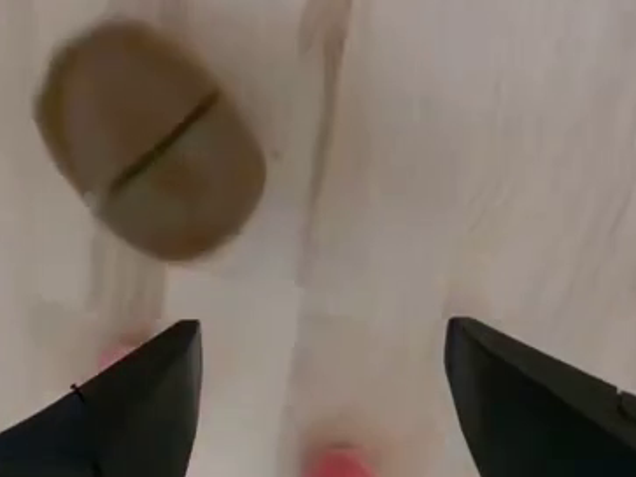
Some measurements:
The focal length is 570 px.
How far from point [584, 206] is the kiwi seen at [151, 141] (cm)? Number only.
13.2

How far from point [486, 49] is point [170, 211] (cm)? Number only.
10.2

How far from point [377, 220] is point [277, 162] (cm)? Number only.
3.7

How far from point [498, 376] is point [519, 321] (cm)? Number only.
11.5

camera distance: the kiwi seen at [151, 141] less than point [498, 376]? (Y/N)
N

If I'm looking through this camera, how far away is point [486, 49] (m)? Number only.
0.170

